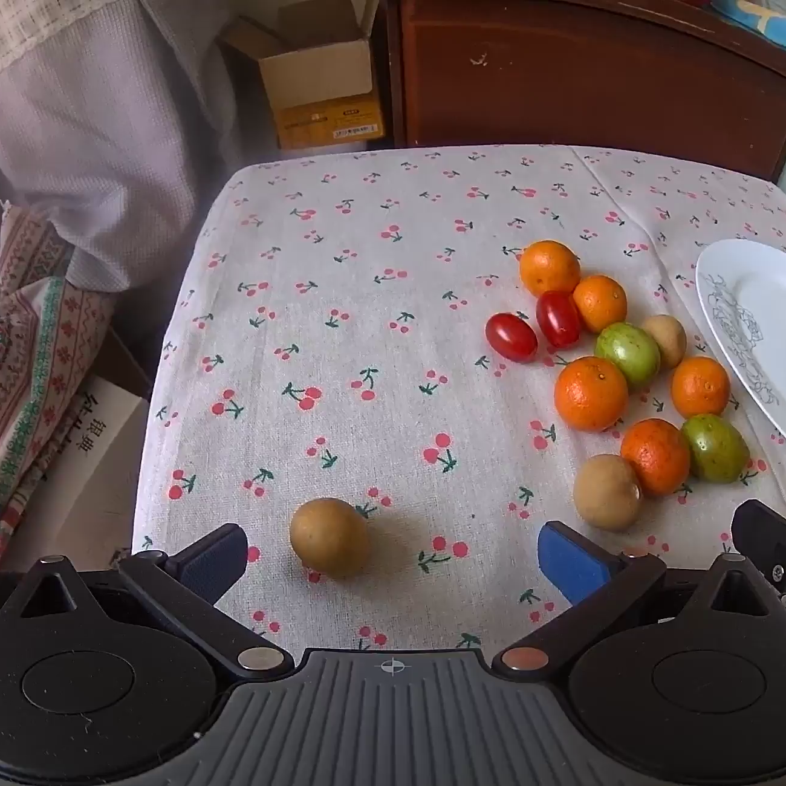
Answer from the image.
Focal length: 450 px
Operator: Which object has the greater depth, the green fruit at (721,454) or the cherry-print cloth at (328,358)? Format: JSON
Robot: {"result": "cherry-print cloth"}
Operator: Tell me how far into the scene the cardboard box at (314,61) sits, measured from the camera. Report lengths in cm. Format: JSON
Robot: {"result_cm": 36.9}
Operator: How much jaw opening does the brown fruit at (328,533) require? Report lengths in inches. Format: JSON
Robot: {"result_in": 1.1}
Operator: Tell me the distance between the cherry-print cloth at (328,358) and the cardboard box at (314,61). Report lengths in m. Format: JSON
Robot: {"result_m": 0.393}
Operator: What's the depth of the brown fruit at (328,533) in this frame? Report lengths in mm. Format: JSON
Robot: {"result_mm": 145}
